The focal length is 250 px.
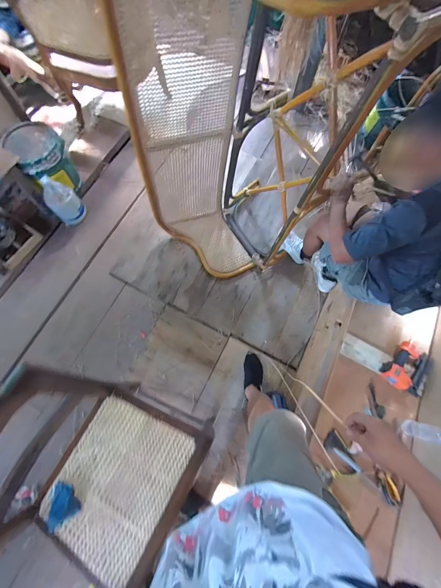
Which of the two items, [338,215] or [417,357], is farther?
[417,357]

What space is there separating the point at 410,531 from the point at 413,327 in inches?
29.10

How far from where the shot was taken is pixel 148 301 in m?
1.399

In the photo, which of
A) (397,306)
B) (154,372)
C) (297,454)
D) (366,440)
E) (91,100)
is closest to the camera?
(366,440)

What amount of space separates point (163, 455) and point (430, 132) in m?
1.246

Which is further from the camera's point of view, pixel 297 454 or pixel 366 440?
pixel 297 454

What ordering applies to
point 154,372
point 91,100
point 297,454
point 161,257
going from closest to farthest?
1. point 297,454
2. point 154,372
3. point 161,257
4. point 91,100

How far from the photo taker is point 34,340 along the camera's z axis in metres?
1.341

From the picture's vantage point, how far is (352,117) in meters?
0.616

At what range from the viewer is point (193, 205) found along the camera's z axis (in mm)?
1408

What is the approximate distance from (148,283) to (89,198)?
2.134 ft

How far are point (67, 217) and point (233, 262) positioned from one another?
38.66 inches

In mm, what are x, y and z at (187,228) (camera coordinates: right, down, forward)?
(-197, -388, 1485)

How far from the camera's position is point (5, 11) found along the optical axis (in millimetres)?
1354

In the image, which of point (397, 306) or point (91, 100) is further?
point (91, 100)

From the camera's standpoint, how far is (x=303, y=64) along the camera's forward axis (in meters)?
1.545

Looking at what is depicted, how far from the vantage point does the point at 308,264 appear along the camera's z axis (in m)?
1.438

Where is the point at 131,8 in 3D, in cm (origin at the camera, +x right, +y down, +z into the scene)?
(-22.2, -70.5, 61.0)

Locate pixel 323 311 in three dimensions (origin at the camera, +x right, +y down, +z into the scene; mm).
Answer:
(536, 90, 1324)

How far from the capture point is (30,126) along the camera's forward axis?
4.209ft

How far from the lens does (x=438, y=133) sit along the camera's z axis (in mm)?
689

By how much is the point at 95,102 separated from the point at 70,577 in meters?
2.637

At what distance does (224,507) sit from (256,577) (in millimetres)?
206
